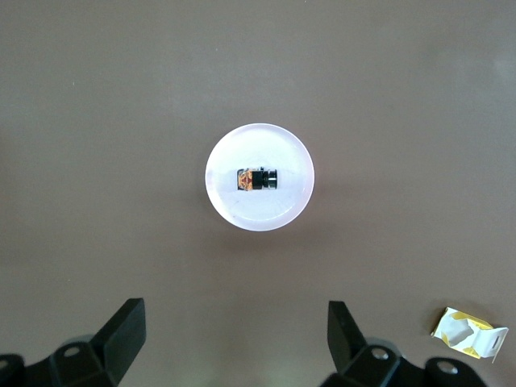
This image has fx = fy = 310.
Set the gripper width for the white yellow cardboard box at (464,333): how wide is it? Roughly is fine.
7 centimetres.
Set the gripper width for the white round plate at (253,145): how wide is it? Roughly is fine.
19 centimetres.
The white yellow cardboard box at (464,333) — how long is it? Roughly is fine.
13 centimetres.
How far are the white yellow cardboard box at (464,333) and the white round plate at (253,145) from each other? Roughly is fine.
55 centimetres.
